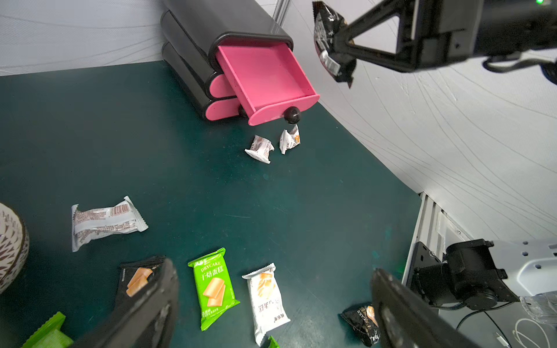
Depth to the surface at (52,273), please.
8.7 inches
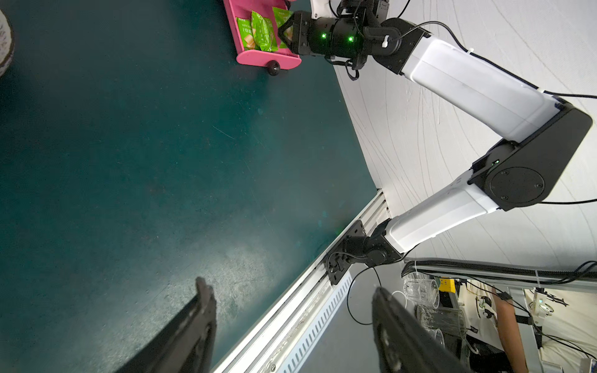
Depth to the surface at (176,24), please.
14.1 inches
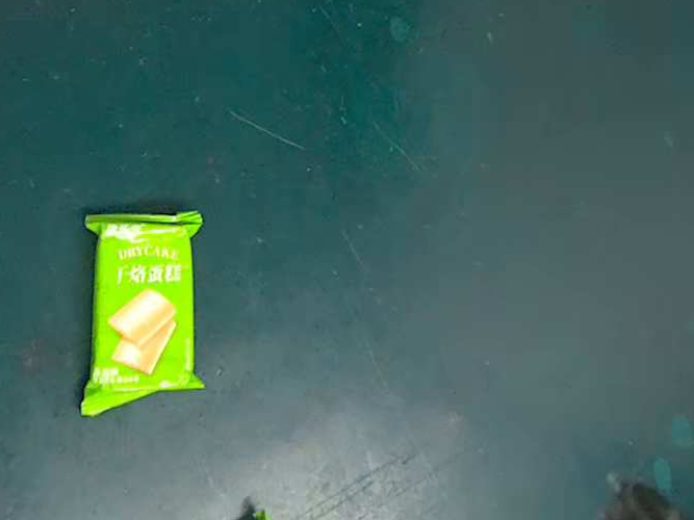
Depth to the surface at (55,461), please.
11.7 inches
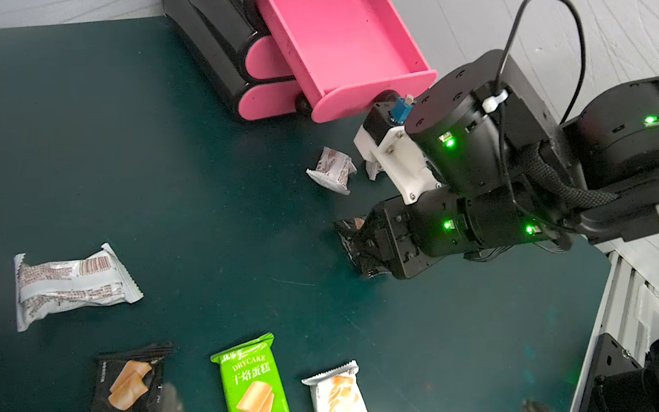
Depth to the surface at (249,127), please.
17.4 inches
